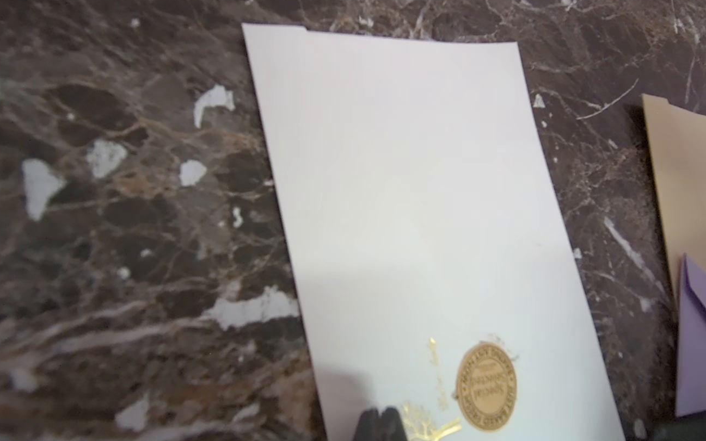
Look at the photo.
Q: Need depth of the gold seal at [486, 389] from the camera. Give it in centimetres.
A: I'd estimate 11.4 cm.
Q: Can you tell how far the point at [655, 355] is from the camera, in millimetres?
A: It's roughly 152 mm from the lens.
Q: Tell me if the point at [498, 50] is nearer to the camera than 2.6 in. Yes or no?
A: no
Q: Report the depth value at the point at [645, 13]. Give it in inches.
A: 7.9 in or so.
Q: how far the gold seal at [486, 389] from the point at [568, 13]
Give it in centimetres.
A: 16.5 cm
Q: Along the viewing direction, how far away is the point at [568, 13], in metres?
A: Approximately 0.168 m.
